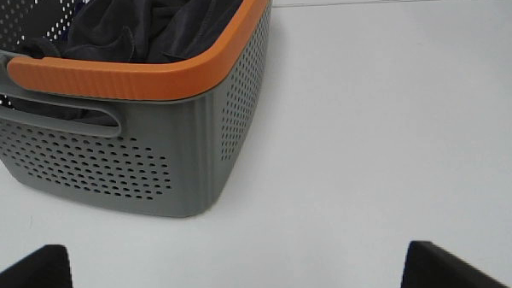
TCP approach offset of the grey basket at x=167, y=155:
22.0 centimetres
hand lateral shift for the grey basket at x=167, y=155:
Left 5.3 centimetres
